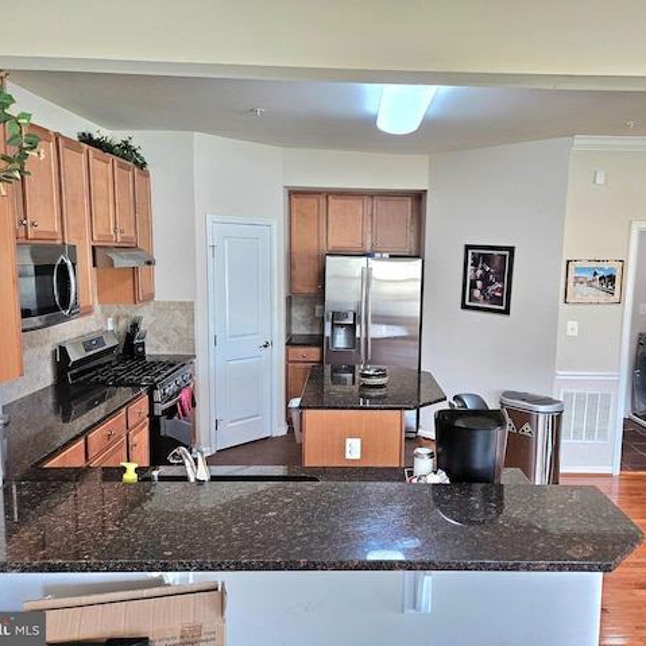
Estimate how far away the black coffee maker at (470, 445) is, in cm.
157.9
